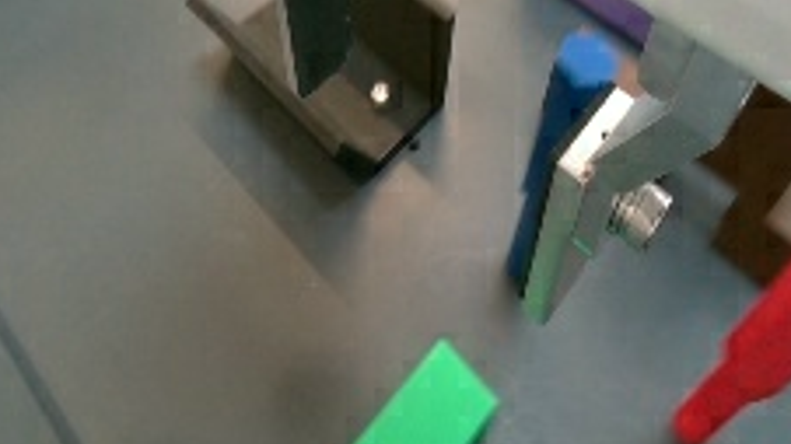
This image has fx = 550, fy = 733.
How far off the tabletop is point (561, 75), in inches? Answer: Its height is 3.8 in.
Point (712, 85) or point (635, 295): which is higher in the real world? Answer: It's point (712, 85).
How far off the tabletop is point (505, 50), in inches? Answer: Its height is 0.0 in.
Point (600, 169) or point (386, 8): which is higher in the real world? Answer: It's point (600, 169).
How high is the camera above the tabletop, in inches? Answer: It's 9.0 in up.
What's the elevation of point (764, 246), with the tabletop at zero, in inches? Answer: It's 0.7 in up.
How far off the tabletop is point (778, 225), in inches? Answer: Its height is 1.2 in.
